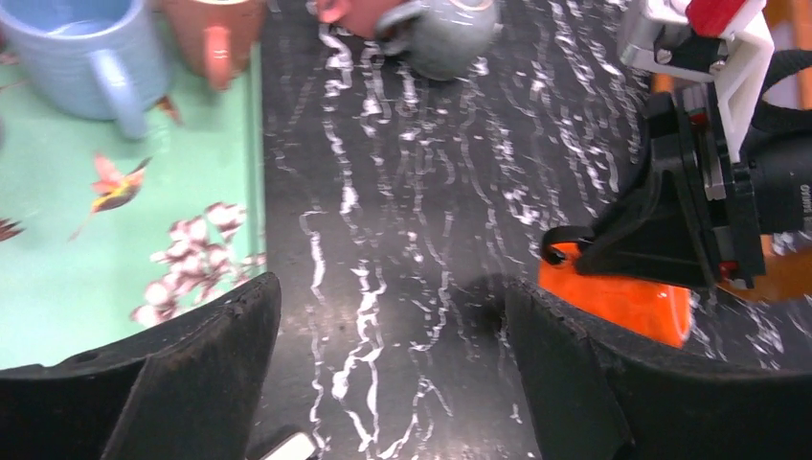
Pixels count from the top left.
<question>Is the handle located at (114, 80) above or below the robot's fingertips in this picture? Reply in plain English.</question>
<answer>In the picture, the handle located at (114, 80) is above the robot's fingertips.</answer>
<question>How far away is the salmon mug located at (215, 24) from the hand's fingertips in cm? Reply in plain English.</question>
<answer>26.6 cm from the fingertips.</answer>
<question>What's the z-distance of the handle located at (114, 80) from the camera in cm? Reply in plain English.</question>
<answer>Estimated at 27.4 cm.</answer>
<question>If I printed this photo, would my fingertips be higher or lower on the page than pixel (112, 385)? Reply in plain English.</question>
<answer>The fingertips are higher in the photo.</answer>
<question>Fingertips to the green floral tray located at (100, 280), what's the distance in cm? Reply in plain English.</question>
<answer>26.3 cm, roughly.</answer>
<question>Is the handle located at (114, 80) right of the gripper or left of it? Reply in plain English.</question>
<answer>Going by the photo, left.</answer>
